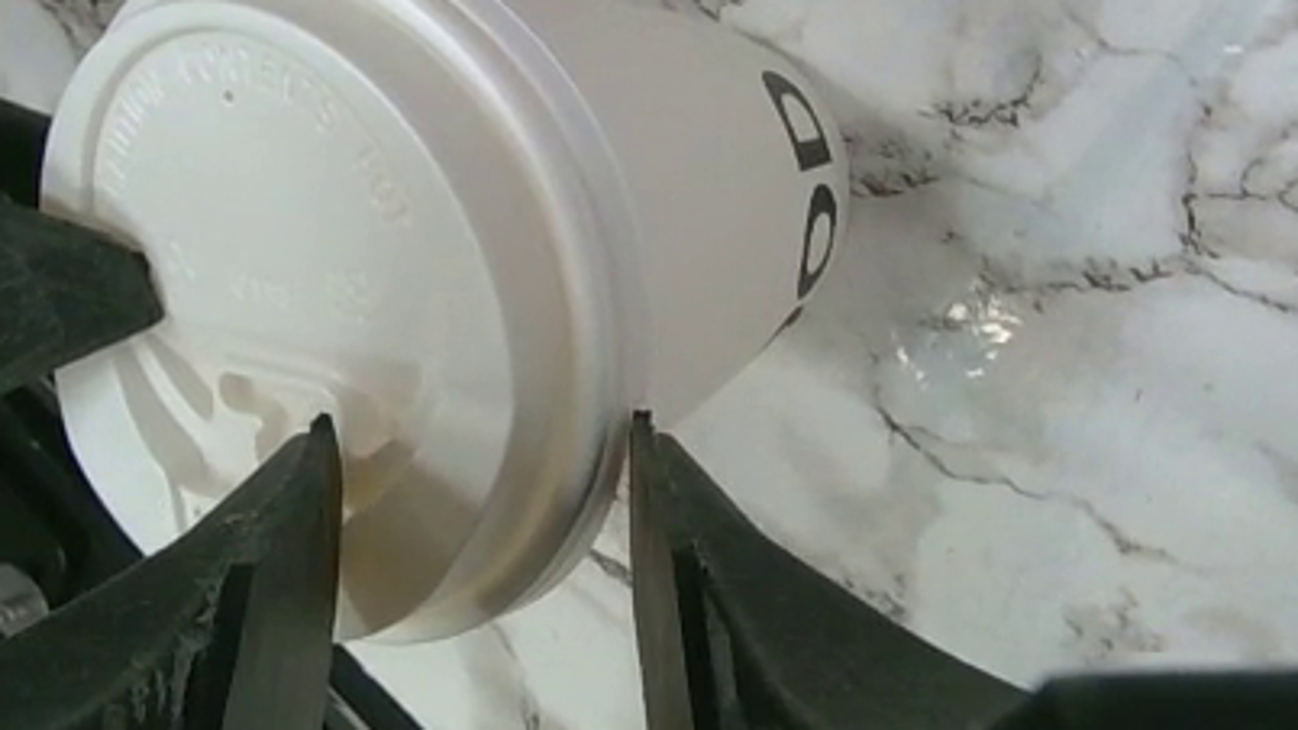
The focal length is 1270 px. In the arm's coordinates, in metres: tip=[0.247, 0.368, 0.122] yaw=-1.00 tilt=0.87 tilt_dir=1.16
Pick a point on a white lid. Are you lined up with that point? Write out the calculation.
White lid: pixel (360, 179)
Going straight down, the gripper lands at: (486, 465)
Error right in the image: about -0.008 m
Error up in the image: about 0.034 m
Image right, in the arm's axes = (cos(yaw), sin(yaw)) = (cos(-1.00), sin(-1.00)) = (0.540, -0.841)
Image up, in the arm's axes = (-sin(yaw), cos(yaw)) = (0.841, 0.540)
Move = error right * image right + error up * image up = -0.008 * (0.540, -0.841) + 0.034 * (0.841, 0.540) = (0.024, 0.025) m
New position = tip + move = (0.247, 0.368) + (0.024, 0.025) = (0.271, 0.393) m
Length of the move = sqrt(0.024^2 + 0.025^2) = 0.035 m
Lined up (within 0.02 m)? 0.035 >= 0.02, so no
